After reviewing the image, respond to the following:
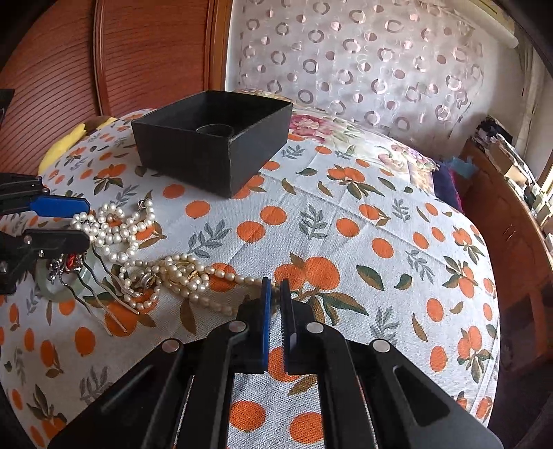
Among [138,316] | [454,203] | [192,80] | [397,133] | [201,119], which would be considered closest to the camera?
[138,316]

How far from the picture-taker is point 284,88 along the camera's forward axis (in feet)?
5.61

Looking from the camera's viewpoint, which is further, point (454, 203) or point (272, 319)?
point (454, 203)

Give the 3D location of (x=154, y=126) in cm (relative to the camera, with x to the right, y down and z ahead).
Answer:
(-10.5, -9.3, 14.6)

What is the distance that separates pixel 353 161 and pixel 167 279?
0.24 metres

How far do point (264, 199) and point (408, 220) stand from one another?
0.15m

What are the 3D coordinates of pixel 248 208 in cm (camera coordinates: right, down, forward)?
(-2.2, -2.0, 17.2)

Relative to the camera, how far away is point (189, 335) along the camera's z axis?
10.4 cm

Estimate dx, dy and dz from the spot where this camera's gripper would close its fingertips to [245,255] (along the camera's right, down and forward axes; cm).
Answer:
(-2.1, -2.1, 1.4)

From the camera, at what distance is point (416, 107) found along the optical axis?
4.287 ft

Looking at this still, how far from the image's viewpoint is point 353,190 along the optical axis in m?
0.20

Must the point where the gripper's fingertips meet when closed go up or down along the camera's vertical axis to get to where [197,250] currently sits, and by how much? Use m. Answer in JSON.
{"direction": "up", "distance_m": 0.024}

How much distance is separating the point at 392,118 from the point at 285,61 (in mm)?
1118

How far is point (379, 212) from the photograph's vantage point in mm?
189

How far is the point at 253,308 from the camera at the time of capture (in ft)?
0.30

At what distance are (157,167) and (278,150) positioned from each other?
0.14 metres

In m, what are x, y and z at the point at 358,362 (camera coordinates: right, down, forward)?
(0.031, 0.049, 0.066)

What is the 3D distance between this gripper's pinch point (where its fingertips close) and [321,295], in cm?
2.8

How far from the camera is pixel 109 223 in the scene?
140mm

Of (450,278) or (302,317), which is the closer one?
(302,317)

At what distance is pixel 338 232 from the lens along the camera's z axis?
16.6 centimetres

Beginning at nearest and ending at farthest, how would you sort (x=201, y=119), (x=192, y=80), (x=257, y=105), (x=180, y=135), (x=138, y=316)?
(x=138, y=316)
(x=180, y=135)
(x=257, y=105)
(x=201, y=119)
(x=192, y=80)

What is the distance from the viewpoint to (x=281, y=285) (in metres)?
0.11

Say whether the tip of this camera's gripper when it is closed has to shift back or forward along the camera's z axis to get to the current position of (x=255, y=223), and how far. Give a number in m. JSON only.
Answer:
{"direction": "forward", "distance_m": 0.033}

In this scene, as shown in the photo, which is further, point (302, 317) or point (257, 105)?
point (257, 105)

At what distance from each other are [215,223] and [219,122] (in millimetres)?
170

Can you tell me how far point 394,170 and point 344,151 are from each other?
9.63 inches
